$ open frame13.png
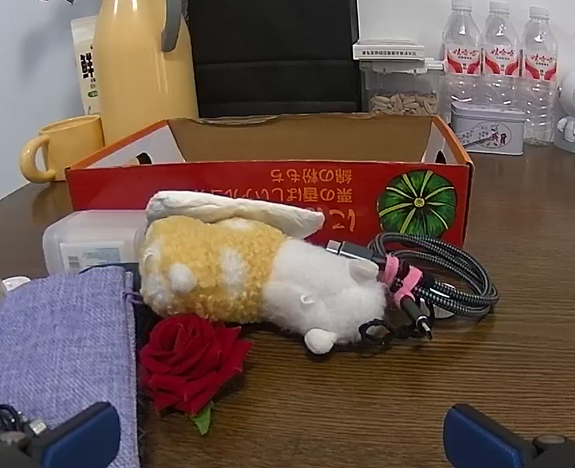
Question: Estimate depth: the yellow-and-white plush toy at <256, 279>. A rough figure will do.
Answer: ~27 centimetres

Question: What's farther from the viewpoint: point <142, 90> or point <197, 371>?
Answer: point <142, 90>

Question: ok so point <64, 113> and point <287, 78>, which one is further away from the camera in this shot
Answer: point <64, 113>

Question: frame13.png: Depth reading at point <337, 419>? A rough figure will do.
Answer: ~22 centimetres

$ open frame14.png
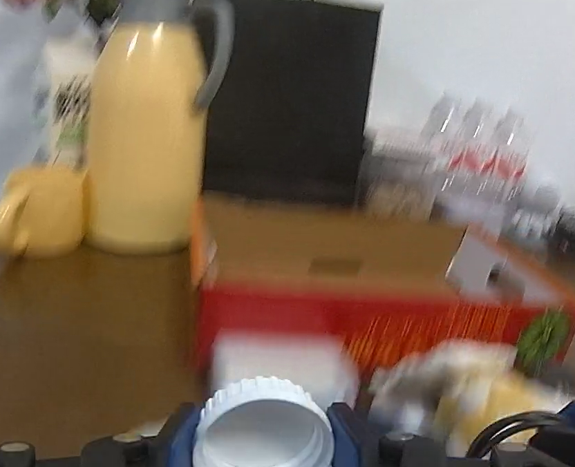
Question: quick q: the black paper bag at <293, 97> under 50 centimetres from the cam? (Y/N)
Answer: N

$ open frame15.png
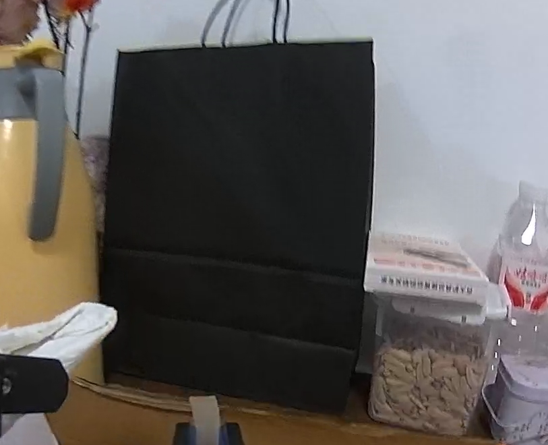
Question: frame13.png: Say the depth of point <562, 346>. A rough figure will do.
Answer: ~26 centimetres

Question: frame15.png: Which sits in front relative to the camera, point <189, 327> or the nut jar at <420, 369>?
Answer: the nut jar at <420, 369>

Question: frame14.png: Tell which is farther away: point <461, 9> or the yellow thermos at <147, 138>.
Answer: point <461, 9>

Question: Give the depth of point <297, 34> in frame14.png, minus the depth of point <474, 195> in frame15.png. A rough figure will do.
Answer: 17 centimetres

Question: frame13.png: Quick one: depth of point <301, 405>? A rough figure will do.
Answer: ~23 centimetres

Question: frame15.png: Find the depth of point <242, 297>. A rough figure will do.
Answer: ~45 centimetres

